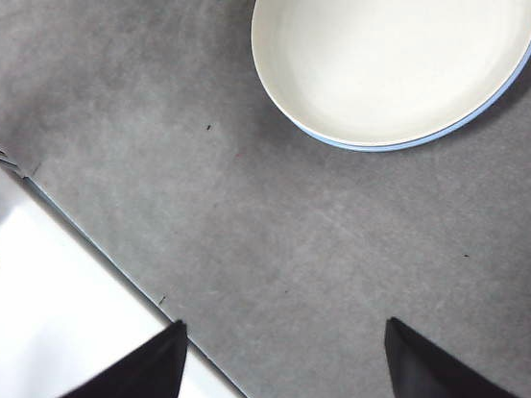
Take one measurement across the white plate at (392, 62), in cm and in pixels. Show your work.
True span ≈ 18.1 cm
Edge pixels: (258, 76), (517, 76)
Apparent span = 517 − 258 = 259 px
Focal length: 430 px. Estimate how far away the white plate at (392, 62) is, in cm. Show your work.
Depth = focal length × true span / apparent span = 430 × 18.1 / 259 = 30.1 cm
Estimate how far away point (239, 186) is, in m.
0.366
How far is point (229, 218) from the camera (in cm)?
36.4
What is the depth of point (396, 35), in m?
0.333
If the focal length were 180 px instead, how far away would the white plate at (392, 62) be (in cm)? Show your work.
Depth = focal length × true span / apparent span = 180 × 18.1 / 259 = 12.6 cm
